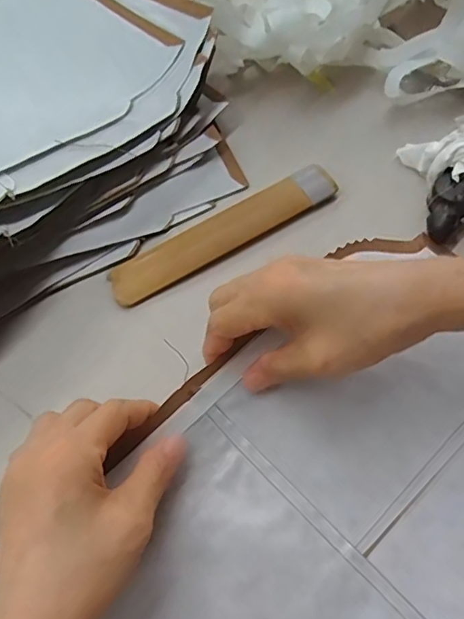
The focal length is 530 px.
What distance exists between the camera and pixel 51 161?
331 millimetres

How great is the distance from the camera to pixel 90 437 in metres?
0.244

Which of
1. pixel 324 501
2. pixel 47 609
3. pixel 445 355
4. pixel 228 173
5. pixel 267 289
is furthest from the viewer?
pixel 228 173

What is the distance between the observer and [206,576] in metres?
0.280

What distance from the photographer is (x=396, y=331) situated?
0.829ft

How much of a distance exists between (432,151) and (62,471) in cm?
31.5

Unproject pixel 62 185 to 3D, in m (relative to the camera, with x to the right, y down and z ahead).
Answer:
(-0.105, -0.077, 0.328)

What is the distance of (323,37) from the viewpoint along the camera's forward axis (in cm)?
38.9

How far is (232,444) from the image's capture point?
1.010 ft

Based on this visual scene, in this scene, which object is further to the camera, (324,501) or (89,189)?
(89,189)

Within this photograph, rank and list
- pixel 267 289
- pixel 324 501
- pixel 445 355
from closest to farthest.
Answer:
pixel 267 289 → pixel 324 501 → pixel 445 355

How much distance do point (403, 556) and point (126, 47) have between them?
0.385 metres

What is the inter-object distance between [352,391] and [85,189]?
218 millimetres

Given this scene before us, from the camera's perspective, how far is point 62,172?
12.89 inches

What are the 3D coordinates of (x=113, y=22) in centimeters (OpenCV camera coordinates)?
(-9.0, -21.9, 40.5)

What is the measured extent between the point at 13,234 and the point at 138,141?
110mm

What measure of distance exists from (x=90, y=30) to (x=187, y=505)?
35.0 cm

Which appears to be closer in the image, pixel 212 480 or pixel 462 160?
pixel 212 480

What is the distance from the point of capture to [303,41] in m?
0.390

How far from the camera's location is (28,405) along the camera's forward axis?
32.5cm

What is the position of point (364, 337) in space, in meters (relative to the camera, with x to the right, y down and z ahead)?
(0.064, 0.013, 0.256)

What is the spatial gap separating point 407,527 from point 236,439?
0.344 ft

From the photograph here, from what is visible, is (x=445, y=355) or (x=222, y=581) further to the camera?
(x=445, y=355)
